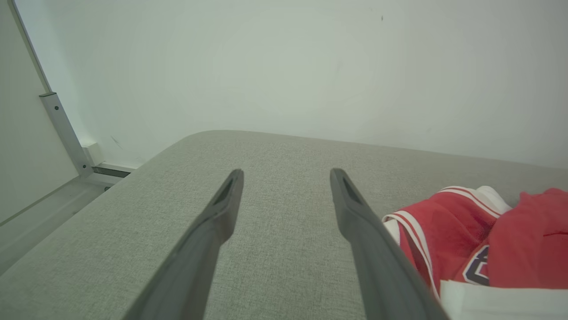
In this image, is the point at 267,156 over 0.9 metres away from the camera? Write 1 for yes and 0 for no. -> 0
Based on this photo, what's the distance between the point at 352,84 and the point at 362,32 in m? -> 0.117
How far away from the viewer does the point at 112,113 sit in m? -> 0.742
